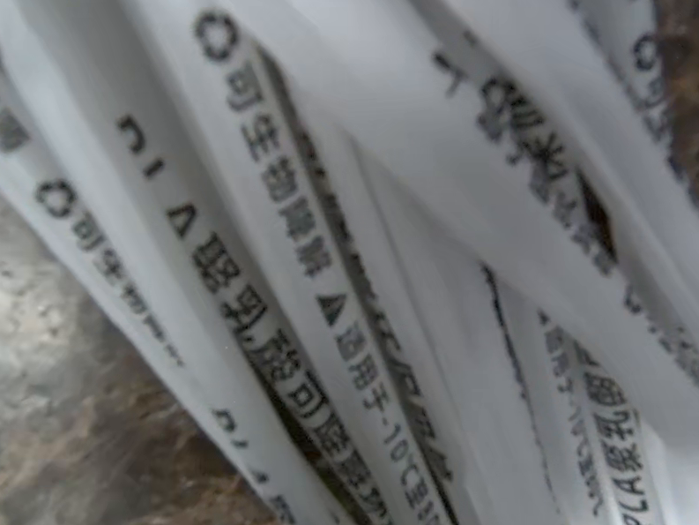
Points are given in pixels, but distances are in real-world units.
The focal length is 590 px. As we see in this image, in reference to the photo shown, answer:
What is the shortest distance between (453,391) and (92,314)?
5.2cm

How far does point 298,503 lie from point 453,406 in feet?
0.09

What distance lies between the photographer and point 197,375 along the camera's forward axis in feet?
0.25

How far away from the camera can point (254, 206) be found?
7.2 centimetres

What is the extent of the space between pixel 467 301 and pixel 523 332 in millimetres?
12

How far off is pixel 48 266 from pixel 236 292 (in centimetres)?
2.5

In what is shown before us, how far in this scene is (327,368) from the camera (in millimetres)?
82

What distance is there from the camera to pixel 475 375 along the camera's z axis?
3.43 inches

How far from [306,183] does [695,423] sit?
7.1cm

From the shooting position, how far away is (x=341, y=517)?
0.312ft

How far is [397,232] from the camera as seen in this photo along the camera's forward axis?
0.08 metres

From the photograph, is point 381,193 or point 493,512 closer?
point 381,193

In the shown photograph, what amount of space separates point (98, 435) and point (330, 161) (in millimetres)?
52

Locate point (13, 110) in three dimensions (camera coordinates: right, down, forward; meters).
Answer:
(-0.036, -0.015, 0.064)

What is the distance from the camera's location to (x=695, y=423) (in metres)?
0.09

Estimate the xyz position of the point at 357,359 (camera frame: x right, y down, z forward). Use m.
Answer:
(0.001, 0.013, 0.083)

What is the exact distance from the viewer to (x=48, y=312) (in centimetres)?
7.8

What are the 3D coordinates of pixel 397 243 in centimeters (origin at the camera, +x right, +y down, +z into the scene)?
(0.6, -0.2, 7.7)

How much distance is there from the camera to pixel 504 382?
3.54 inches
